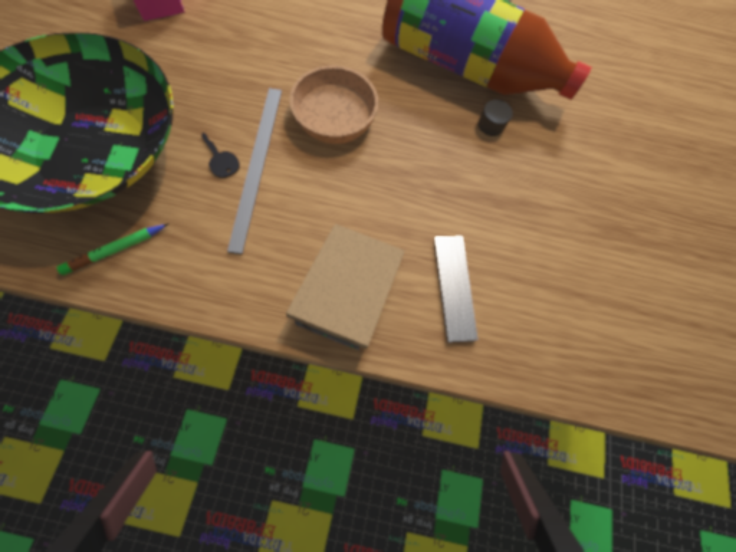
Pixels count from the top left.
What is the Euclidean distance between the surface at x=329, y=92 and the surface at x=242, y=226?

about 6.3 inches

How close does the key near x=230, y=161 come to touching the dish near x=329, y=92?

about 2.5 inches

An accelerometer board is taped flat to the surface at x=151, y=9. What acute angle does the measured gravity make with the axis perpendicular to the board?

about 90°

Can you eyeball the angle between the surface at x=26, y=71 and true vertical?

about 40°

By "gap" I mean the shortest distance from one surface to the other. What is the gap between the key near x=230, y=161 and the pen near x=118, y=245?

about 2.3 inches

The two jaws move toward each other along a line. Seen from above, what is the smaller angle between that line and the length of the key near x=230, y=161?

about 55°

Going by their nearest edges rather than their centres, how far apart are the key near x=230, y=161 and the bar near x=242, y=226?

about 0.3 inches

